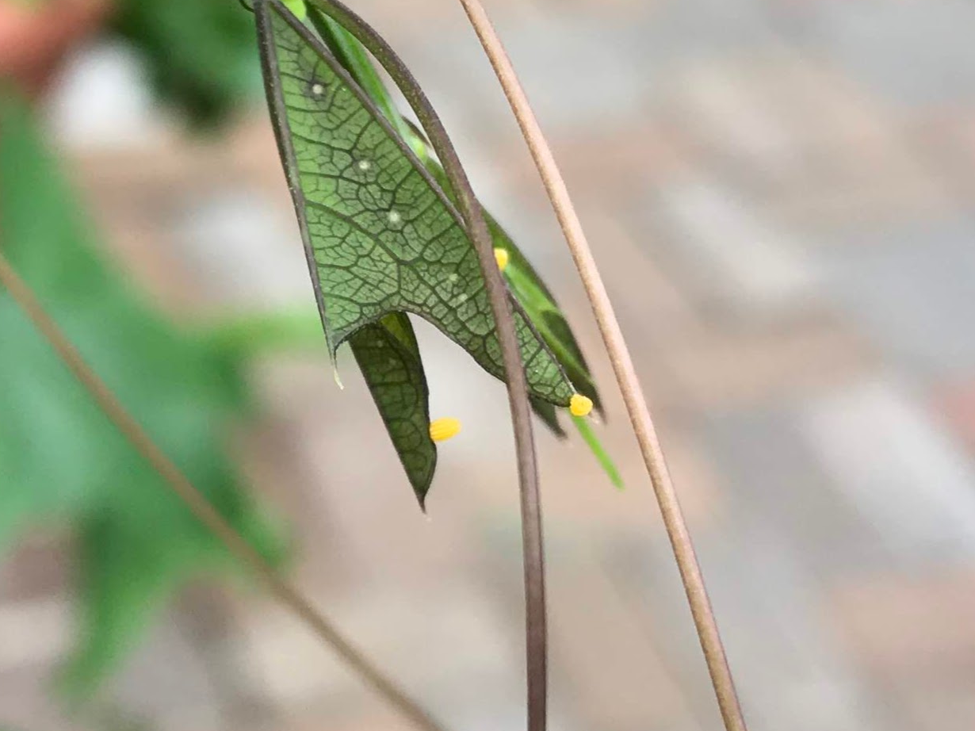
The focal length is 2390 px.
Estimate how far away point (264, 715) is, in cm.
49.6
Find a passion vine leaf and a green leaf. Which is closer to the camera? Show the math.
Passion vine leaf: pixel (378, 225), depth ≈ 13.8 cm
Green leaf: pixel (47, 431), depth ≈ 34.5 cm
Compare the depths: 13.8 < 34.5
Answer: passion vine leaf
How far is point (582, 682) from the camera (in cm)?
51.5
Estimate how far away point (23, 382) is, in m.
0.344
